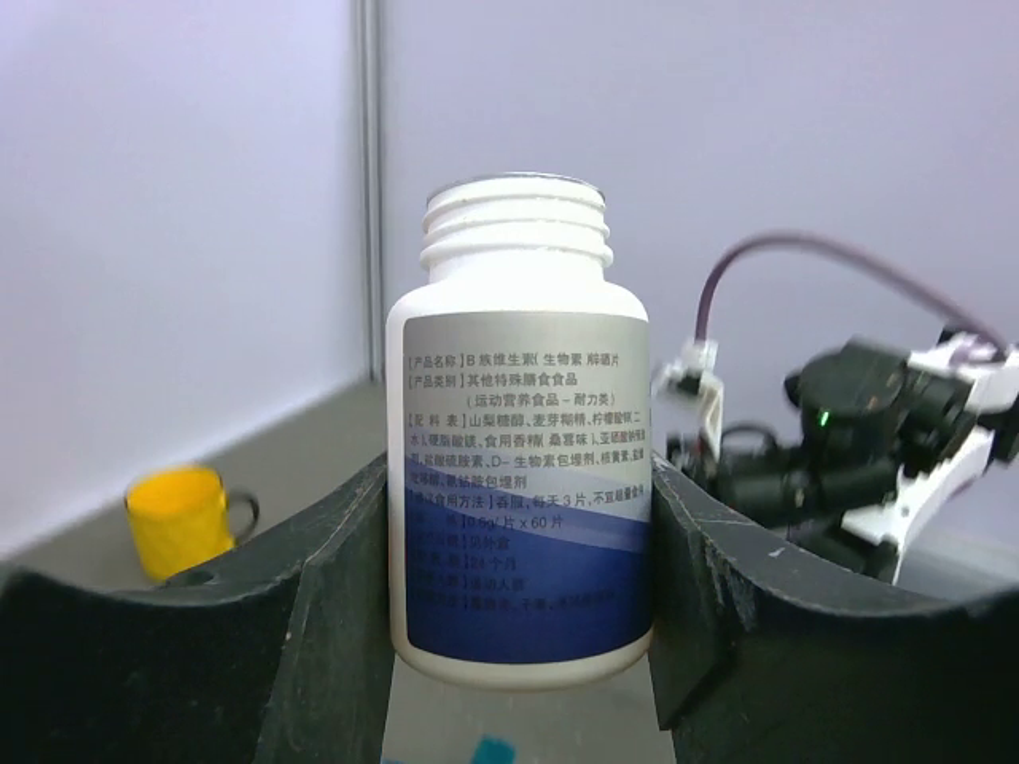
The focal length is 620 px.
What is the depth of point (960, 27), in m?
0.602
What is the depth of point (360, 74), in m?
0.939
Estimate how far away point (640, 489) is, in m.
0.108
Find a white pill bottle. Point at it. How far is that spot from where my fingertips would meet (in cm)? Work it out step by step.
Where the fingertips would meet: pixel (521, 463), depth ≈ 14.9 cm
White pill bottle: pixel (518, 370), depth ≈ 9.8 cm
Forward = object depth - fingertip depth = 9.8 - 14.9 = -5.1 cm
Right of the fingertips ≈ -0.1 cm
Down from the fingertips ≈ -2.1 cm
Straight-line distance = √(forward² + right² + down²) = √((-5.1)² + (-0.1)² + (-2.1)²) = 5.5 cm
